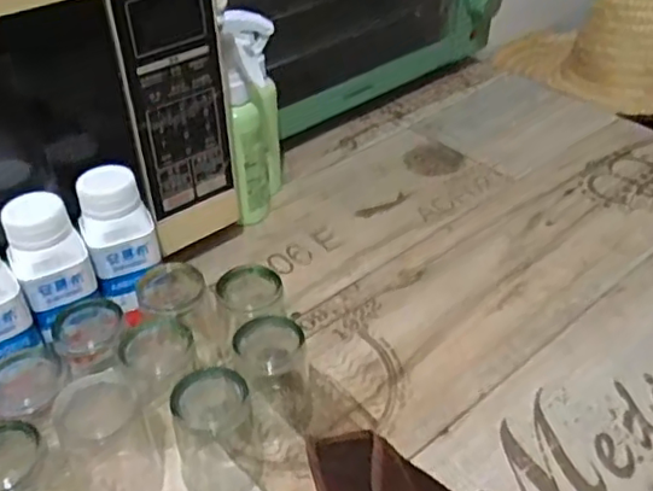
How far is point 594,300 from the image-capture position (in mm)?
573

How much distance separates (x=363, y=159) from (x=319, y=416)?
326 millimetres

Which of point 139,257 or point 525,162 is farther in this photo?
point 525,162

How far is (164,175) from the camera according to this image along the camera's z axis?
537 mm

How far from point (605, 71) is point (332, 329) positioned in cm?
60.0

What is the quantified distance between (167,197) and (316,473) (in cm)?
24.2

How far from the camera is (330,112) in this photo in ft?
2.562

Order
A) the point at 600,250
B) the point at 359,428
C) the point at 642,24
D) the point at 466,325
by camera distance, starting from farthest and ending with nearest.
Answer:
the point at 642,24
the point at 600,250
the point at 466,325
the point at 359,428

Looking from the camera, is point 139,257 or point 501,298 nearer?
point 139,257

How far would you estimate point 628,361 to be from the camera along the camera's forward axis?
0.523m

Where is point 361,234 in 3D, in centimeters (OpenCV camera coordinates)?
(3.2, -1.0, 64.0)

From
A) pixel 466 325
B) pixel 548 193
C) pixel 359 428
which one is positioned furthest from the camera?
pixel 548 193

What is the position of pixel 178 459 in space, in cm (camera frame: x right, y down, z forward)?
(-9.8, 14.1, 45.9)

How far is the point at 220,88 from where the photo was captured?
0.534 meters

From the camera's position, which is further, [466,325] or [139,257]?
[466,325]

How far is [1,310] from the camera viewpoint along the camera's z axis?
0.440 metres

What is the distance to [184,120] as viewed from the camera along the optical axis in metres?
0.528

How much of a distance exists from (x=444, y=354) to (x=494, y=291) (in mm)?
86

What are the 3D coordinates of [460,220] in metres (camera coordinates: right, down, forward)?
(0.127, -0.024, 0.661)

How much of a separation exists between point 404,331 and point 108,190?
0.247 metres

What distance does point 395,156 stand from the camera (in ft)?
2.428

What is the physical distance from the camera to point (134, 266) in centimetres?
49.4
